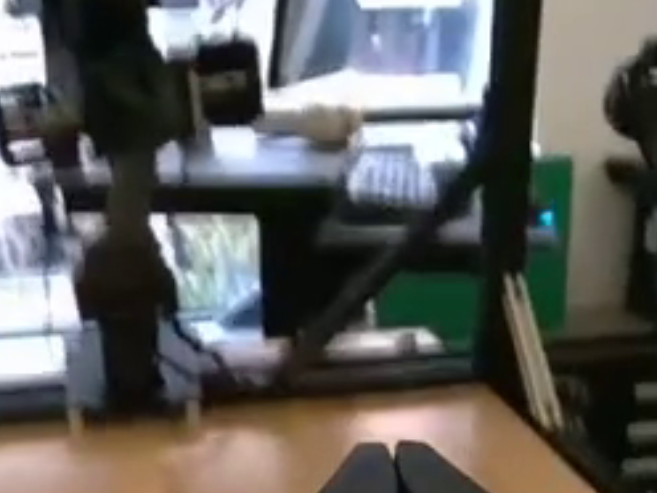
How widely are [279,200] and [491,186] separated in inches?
19.46

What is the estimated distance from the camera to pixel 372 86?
3.60 metres

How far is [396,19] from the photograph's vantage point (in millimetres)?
3558

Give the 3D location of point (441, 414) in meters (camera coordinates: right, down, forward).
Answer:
(0.105, 0.159, 0.801)

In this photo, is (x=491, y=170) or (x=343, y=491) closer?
(x=343, y=491)

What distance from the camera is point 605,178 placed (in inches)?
143.89

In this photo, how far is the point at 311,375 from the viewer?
0.85m

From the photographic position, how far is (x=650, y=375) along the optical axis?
90.8cm

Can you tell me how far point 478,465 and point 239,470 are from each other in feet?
0.65

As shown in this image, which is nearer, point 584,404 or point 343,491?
point 343,491

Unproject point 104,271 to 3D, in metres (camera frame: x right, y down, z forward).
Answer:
(-0.199, 0.023, 0.757)

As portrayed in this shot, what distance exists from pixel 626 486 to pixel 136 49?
0.49 metres

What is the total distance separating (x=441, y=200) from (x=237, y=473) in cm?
32.1

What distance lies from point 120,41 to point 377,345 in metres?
0.46

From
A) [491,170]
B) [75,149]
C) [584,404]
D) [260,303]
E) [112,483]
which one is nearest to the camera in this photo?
[75,149]

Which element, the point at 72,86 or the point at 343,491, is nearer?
the point at 343,491

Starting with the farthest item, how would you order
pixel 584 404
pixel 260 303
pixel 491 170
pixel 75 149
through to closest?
pixel 260 303, pixel 584 404, pixel 491 170, pixel 75 149

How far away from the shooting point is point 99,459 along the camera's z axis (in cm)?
70.4

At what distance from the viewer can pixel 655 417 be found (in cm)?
91.5

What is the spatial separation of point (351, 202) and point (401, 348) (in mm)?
451

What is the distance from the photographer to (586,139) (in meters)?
3.42

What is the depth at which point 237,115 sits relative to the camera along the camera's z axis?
629mm

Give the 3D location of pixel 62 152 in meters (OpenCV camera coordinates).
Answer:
(-0.177, -0.061, 0.572)
